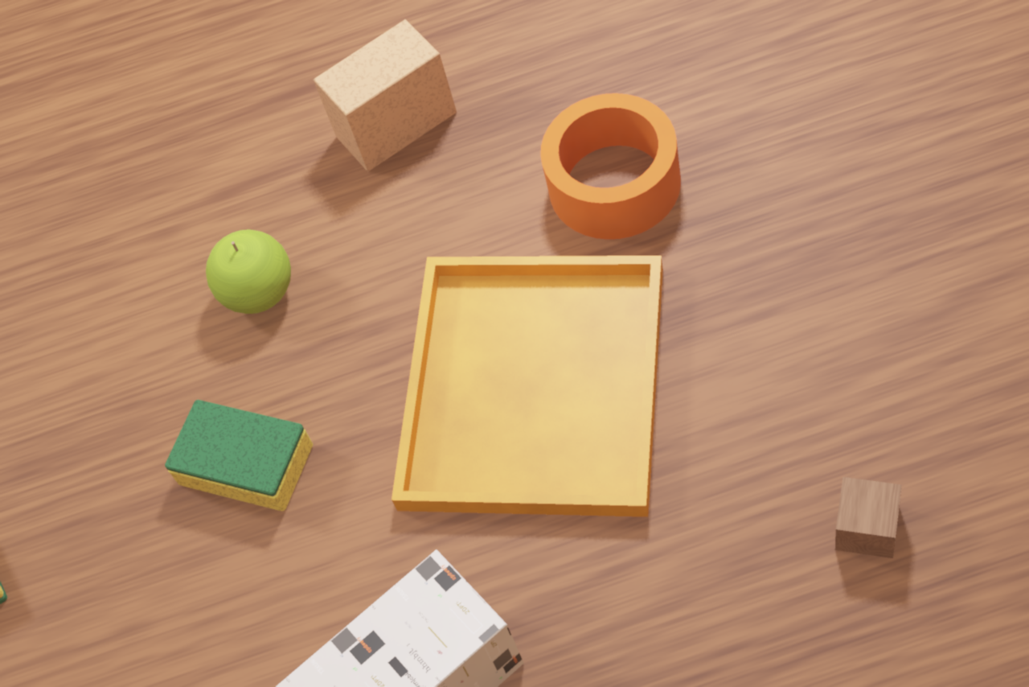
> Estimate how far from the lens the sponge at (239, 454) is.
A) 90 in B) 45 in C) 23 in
B
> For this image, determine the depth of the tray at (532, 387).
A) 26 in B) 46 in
B
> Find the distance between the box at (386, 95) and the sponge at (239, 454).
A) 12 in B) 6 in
A
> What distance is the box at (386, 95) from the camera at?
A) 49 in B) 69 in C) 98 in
A
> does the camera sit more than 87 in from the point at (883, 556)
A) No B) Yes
A
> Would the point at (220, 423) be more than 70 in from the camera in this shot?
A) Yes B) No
B
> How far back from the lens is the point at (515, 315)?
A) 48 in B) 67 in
A
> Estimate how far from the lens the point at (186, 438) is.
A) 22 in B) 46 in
B
